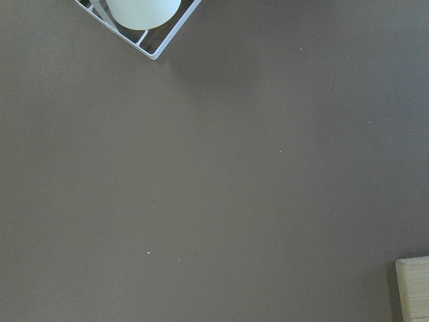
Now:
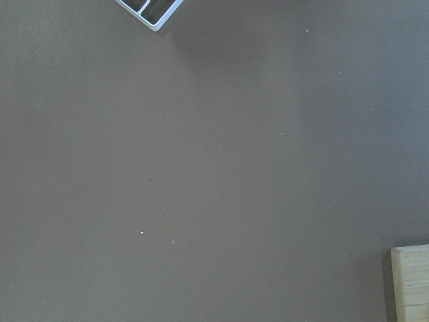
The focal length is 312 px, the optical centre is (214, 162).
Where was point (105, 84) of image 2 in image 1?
[109, 113]
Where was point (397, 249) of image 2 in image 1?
[401, 261]
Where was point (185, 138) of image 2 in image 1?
[186, 160]
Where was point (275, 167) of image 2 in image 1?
[275, 184]
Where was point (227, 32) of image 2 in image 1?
[223, 56]
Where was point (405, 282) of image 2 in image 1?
[410, 295]
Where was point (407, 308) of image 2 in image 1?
[414, 320]
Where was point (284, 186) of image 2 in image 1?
[285, 202]
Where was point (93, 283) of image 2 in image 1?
[106, 302]
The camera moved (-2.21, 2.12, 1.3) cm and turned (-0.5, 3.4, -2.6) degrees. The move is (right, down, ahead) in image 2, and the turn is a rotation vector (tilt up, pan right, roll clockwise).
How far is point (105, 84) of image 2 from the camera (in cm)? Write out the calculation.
Match in image 1: (109, 113)
Lens distortion: small
Without the rotation = (109, 113) rotated by (0.5, -3.4, 2.6) degrees = (90, 104)
Shift in y = 104 - 84 = 20 px
Pixels from centre = 104 - 162 = -58 px
Depth = (focal length · move down - pixels from centre · move ahead) / shift = (312 · 2.12 - (-58) · 1.3) / 20 = (661.44 - (-75.4)) / 20 = 736.84 / 20 = 36.8 cm
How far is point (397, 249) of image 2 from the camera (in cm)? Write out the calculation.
Match in image 1: (401, 261)
Lens distortion: small
Without the rotation = (401, 261) rotated by (0.5, -3.4, 2.6) degrees = (372, 263)
Shift in x = 372 - 397 = -25 px
Pixels from centre = 372 - 214 = 158 px
Depth = (focal length · move right - pixels from centre · move ahead) / shift = (312 · (-2.21) - 158 · 1.3) / (-25) = (-689.52 - 205.4) / (-25) = -894.92 / (-25) = 35.8 cm
